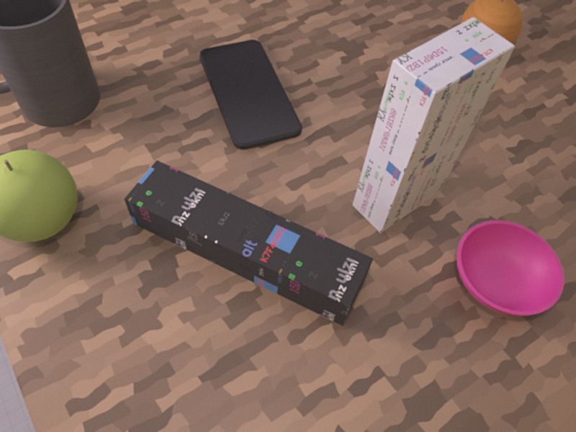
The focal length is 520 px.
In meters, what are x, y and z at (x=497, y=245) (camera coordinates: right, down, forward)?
(0.177, 0.025, 0.441)

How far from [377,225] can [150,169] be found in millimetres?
196

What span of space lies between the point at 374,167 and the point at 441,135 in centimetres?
5.8

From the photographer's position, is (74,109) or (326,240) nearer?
(326,240)

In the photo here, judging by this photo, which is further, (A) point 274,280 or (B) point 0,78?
(B) point 0,78

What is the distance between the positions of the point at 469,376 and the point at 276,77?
0.336 metres

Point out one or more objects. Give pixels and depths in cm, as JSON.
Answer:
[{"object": "bowl", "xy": [510, 268], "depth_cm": 43.5}, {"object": "phone", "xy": [249, 94], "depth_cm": 52.3}, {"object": "box", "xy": [428, 119], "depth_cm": 33.6}]

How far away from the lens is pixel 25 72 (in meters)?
0.440

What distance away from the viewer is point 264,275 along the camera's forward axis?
39.9cm

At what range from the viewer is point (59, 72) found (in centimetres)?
45.1

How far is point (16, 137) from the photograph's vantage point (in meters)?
0.487

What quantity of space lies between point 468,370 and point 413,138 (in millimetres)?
179

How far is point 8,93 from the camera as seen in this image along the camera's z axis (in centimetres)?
51.7

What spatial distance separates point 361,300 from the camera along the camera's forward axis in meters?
0.416

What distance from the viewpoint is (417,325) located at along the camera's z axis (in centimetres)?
40.7

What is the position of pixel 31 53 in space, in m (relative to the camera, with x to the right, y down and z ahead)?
(-0.209, -0.132, 0.426)

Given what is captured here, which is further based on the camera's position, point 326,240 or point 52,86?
point 52,86

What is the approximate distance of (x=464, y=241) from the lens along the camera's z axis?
42.0cm
